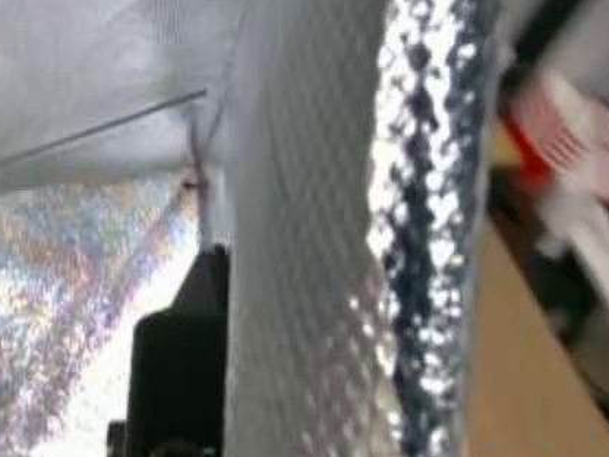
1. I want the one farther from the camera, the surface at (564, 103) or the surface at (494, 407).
the surface at (564, 103)
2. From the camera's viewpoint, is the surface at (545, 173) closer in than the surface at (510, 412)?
no
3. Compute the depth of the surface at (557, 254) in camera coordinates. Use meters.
1.24 m
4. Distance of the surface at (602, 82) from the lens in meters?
1.31 m
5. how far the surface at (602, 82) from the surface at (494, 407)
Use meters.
0.73 m
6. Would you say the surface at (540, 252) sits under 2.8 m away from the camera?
yes
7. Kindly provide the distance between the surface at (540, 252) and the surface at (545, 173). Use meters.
0.10 m
